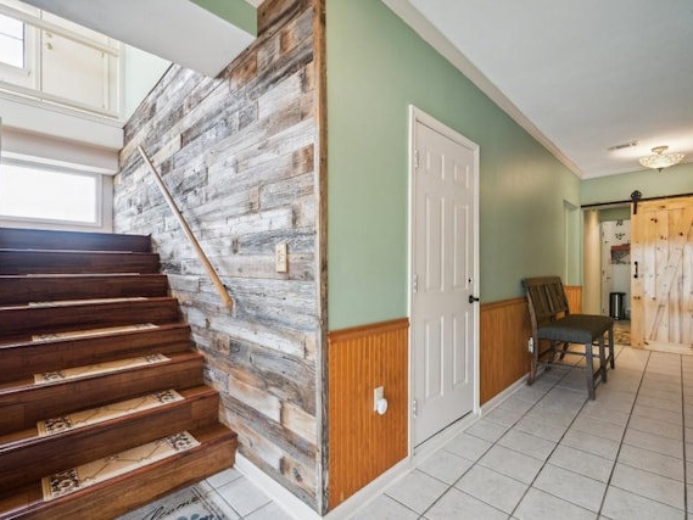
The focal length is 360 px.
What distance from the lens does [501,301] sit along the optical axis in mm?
3099

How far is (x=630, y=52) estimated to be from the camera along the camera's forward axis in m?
2.40

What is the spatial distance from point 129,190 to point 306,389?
3.58m

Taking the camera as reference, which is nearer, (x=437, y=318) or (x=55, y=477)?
(x=55, y=477)

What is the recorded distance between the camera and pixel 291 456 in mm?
1753

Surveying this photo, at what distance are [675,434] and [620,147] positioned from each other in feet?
10.7

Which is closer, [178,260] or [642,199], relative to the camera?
[178,260]

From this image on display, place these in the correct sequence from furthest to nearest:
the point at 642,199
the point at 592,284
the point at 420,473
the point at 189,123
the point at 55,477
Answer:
the point at 592,284, the point at 642,199, the point at 189,123, the point at 420,473, the point at 55,477

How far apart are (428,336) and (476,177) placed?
1.32m

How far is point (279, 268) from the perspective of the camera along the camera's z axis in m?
1.76

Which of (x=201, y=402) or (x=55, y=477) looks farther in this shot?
(x=201, y=402)

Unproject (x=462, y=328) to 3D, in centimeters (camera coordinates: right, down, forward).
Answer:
(84, 50, 260)

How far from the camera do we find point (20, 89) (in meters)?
3.65

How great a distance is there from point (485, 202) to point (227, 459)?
101 inches

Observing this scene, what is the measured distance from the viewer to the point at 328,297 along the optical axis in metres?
1.63

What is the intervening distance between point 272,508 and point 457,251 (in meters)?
1.90

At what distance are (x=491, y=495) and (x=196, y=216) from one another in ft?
8.14

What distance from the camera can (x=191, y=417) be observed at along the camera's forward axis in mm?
2171

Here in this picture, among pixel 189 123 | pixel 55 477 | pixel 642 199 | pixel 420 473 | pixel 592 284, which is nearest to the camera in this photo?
pixel 55 477

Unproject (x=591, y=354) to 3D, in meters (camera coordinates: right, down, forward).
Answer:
(2.13, 0.83, 3.09)

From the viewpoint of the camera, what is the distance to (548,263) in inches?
164

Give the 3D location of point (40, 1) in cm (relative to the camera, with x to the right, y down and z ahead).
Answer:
(-137, -115, 159)

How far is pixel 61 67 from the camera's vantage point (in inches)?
163
